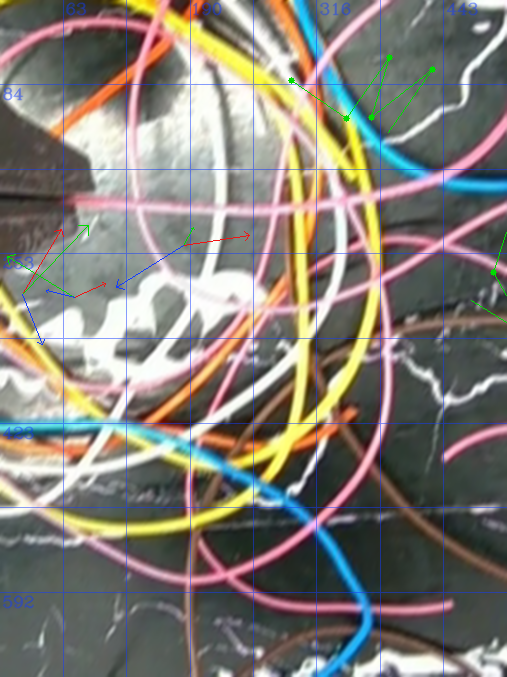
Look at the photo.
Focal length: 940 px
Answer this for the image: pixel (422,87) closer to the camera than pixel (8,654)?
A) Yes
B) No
A) Yes
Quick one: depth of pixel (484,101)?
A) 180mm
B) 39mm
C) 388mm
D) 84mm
A) 180mm
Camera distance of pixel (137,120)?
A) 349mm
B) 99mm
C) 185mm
C) 185mm
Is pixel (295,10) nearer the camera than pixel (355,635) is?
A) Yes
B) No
A) Yes
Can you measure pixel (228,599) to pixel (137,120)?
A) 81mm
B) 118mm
B) 118mm
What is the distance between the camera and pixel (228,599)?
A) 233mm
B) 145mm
A) 233mm
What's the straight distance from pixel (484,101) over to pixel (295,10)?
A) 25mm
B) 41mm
B) 41mm
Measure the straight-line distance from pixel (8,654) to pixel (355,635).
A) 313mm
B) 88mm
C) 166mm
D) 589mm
B) 88mm
